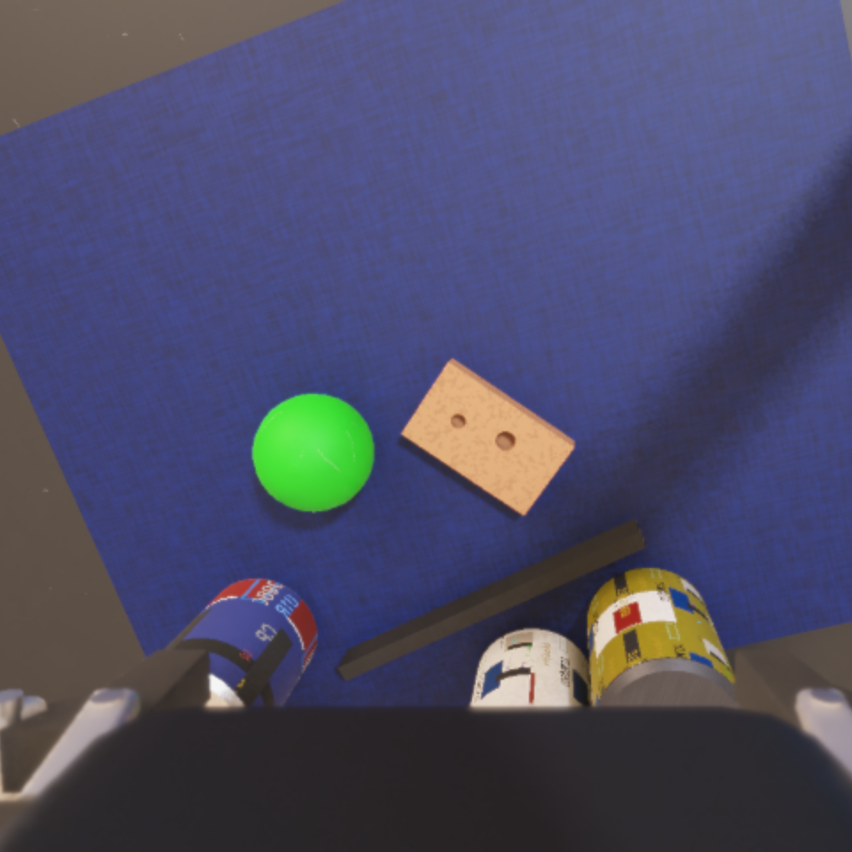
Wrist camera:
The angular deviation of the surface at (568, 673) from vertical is 0 degrees.
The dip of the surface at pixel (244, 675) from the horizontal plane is 90 degrees.
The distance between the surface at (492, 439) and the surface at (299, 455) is 10.9 cm.
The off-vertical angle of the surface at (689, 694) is 90 degrees.
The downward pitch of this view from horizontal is 73 degrees.
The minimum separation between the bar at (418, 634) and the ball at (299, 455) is 9.5 cm.
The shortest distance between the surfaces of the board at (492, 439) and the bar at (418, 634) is 3.6 cm.
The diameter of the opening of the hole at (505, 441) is 1.2 cm.
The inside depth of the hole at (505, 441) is 0.8 cm.
